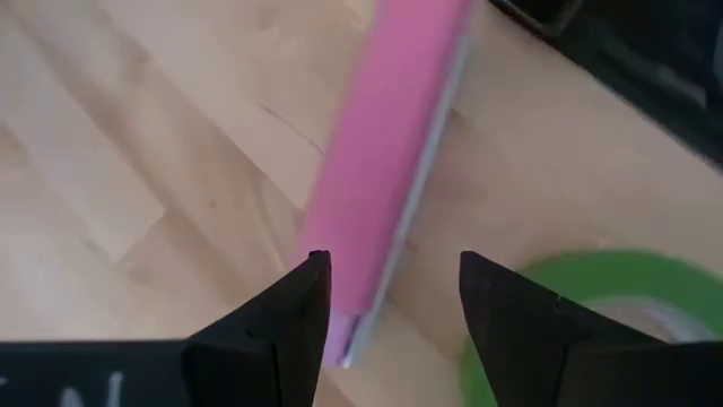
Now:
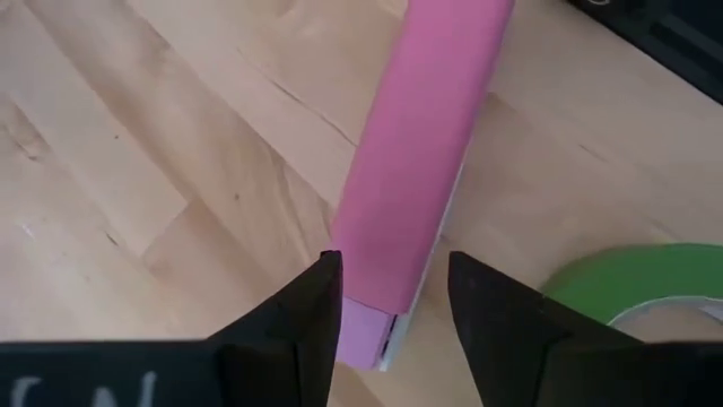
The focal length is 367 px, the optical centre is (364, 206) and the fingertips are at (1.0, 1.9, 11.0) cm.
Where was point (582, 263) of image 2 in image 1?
[536, 267]
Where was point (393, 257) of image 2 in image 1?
[356, 260]
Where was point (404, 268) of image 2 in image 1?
[365, 270]
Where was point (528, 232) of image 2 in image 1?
[485, 237]
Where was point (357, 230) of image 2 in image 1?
[323, 231]
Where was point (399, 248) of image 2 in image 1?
[361, 251]
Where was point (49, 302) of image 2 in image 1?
[26, 306]
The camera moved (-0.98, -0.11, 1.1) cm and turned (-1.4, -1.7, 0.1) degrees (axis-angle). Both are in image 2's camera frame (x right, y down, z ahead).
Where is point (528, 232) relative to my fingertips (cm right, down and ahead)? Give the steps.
Same point in image 1: (485, 237)
Lens distortion: small
Without the rotation = (485, 237) rotated by (1.4, 1.7, -0.1) degrees = (497, 228)
Shift in x = 497 - 528 = -31 px
Pixels from centre = 497 - 364 = 133 px
Depth = (focal length * move right - pixels from centre * move ahead) / shift = (367 * (-0.98) - 133 * 1.1) / (-31) = (-359.66 - 146.3) / (-31) = -505.96 / (-31) = 16.3 cm
Right of the camera = (x - centre x) * depth / focal length = (528 - 364) * 16.3 / 367 = 7.3 cm
Down from the camera = (y - centre y) * depth / focal length = (232 - 206) * 16.3 / 367 = 1.2 cm
Offset = (right, down, depth) - fingertips = (7.3, 1.2, 16.3) - (1.0, 1.9, 11.0) = (6.3, -0.7, 5.3) cm
Between the fingers? no
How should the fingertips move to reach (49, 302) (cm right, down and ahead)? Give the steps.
Same point in image 1: (26, 306)
Lens distortion: small
Without the rotation = (26, 306) rotated by (1.4, 1.7, -0.1) degrees = (48, 295)
Shift in y = 295 - 302 = -7 px, too small to triangulate
Estimated depth: about 19.9 cm
Right of the camera: about -17.3 cm
Down from the camera: about 5.2 cm
Offset = (right, down, depth) - fingertips = (-17.3, 5.2, 19.9) - (1.0, 1.9, 11.0) = (-18.3, 3.3, 8.9) cm
Between the fingers? no
